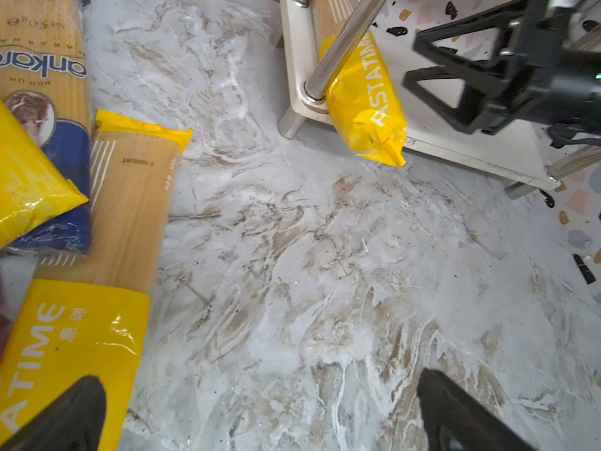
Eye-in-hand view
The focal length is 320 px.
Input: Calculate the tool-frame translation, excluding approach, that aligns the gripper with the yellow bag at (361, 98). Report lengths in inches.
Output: The gripper should go 3.9 in right and 1.6 in up.
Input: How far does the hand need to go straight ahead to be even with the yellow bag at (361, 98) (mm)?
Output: 261 mm in the pointing direction.
